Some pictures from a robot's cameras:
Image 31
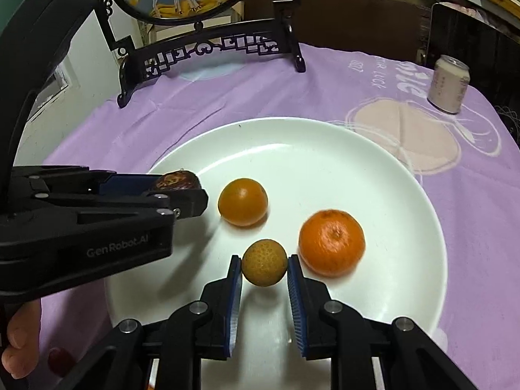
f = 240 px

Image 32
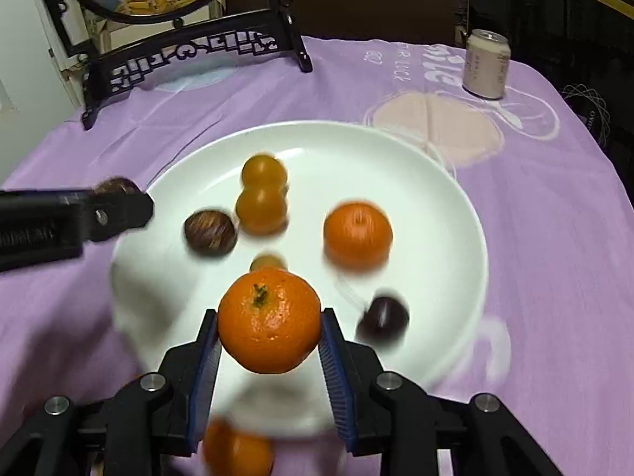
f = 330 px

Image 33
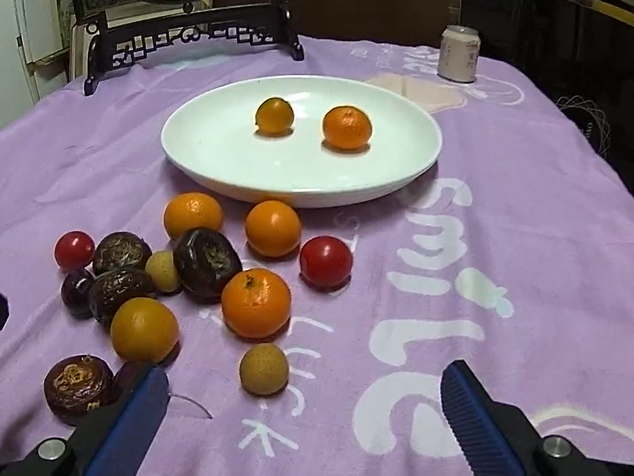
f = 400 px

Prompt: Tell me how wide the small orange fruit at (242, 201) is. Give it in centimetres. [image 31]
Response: 3.8 centimetres or so.

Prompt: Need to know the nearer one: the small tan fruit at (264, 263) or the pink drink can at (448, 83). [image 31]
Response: The small tan fruit is closer.

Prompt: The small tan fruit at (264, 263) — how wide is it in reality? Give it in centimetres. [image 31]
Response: It's about 2.4 centimetres across.

